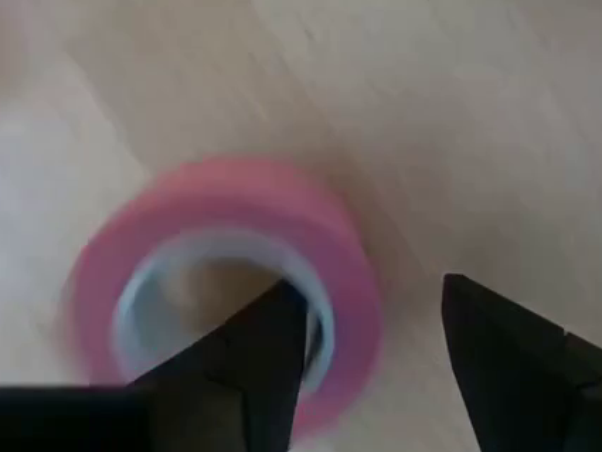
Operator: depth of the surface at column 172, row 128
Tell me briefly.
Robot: The surface at column 172, row 128 sits about 121 mm away.
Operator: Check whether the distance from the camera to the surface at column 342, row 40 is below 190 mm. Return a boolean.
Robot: true
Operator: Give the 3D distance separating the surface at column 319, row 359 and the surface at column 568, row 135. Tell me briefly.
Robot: Somewhere around 75 mm.
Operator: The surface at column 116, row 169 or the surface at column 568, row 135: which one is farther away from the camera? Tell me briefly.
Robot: The surface at column 116, row 169 is the farther one.
